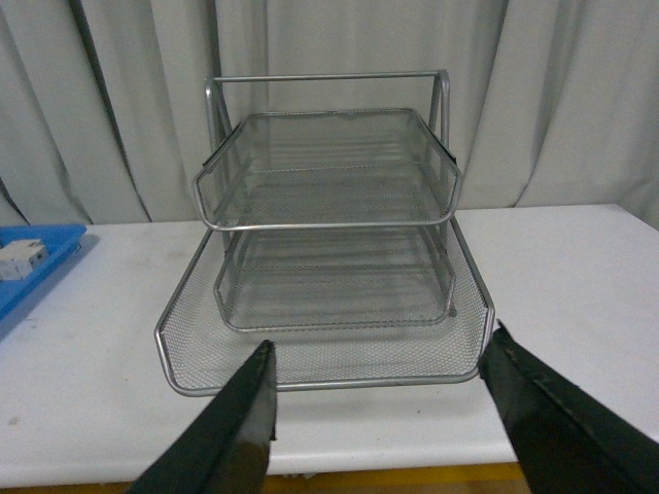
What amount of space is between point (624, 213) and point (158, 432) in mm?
830

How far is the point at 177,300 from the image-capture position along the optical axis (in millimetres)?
352

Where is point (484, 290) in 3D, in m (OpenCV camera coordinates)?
(0.125, 0.031, 0.330)

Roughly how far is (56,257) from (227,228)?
0.413 m

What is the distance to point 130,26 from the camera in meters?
0.583

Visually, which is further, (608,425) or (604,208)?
(604,208)

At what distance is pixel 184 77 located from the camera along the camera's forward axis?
2.023 feet

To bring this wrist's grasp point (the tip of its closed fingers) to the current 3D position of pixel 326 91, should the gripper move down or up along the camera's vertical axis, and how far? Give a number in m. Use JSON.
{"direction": "up", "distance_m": 0.279}

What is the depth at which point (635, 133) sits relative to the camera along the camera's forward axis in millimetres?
676

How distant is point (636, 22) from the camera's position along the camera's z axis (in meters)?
0.583

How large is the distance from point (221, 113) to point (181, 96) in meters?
0.067

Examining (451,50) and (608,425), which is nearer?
(608,425)

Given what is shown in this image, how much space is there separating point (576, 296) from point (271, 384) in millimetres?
576

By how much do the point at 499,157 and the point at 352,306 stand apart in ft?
1.300

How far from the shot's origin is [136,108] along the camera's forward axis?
0.648m

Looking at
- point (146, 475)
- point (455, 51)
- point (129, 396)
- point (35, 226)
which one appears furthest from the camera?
point (35, 226)

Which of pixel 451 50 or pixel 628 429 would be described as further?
pixel 451 50

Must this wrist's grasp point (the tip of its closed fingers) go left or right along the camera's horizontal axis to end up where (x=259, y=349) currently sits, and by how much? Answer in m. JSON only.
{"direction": "left", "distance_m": 0.024}

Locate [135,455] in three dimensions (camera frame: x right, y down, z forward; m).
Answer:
(-0.178, 0.187, 0.373)

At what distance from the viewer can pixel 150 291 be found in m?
0.594

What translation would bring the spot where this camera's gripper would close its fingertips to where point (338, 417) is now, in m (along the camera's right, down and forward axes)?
(0.000, 0.138, 0.296)

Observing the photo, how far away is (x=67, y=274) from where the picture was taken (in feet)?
2.106

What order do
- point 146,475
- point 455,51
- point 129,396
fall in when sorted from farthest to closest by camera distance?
1. point 455,51
2. point 129,396
3. point 146,475

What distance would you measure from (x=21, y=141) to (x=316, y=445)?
2.217 feet

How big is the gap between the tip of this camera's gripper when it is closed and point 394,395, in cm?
34.4

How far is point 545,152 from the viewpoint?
0.704m

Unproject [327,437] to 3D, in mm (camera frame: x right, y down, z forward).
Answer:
(-2, 172, 377)
